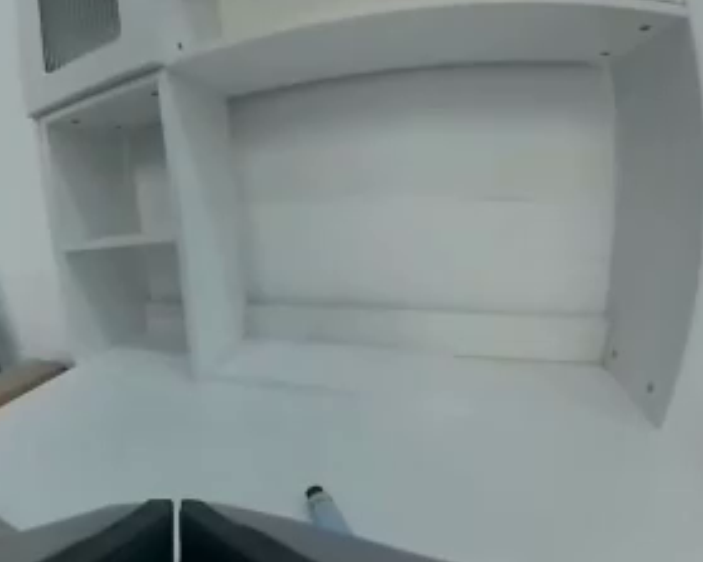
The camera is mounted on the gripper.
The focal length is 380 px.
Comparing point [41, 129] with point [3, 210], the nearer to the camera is point [41, 129].
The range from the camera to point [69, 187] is 0.571 m.
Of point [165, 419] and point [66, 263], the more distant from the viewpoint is point [66, 263].
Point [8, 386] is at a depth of 0.654 m.
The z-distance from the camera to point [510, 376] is 0.668 m.
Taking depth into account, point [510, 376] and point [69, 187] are 0.856 m apart.
